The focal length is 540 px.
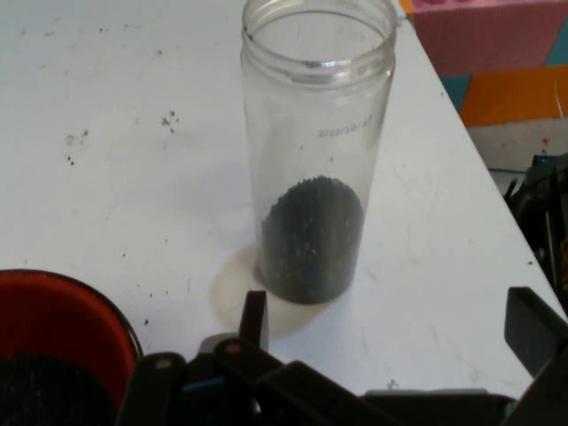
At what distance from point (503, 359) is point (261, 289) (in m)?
0.15

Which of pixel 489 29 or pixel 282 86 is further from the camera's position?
pixel 489 29

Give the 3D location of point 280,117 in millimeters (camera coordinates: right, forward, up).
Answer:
(-1, 215, 38)

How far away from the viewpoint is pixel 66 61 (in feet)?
1.60

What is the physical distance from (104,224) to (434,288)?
226 millimetres

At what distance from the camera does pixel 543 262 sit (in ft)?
2.32

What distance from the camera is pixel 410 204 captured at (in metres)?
0.38

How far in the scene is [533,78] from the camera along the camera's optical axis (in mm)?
1197

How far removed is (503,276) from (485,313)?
31 mm

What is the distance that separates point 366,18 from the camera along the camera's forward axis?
0.23 metres

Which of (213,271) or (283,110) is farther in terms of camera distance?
(213,271)

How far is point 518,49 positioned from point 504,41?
4.8 centimetres

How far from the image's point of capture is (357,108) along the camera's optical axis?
0.21m

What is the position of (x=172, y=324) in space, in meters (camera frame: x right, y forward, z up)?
(-0.068, 0.327, -0.068)

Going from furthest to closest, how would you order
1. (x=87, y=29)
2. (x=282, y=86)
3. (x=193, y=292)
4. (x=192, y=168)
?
1. (x=87, y=29)
2. (x=192, y=168)
3. (x=193, y=292)
4. (x=282, y=86)

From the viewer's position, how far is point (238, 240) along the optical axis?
365 millimetres

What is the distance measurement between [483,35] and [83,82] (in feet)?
2.68

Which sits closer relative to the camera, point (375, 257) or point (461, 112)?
point (375, 257)

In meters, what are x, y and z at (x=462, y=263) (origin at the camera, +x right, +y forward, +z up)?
(0.116, 0.351, -0.033)

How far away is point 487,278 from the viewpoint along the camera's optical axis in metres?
0.34

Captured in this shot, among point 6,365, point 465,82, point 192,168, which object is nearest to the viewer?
point 6,365

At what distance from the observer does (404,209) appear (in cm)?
37.9

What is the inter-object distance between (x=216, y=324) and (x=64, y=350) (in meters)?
0.09
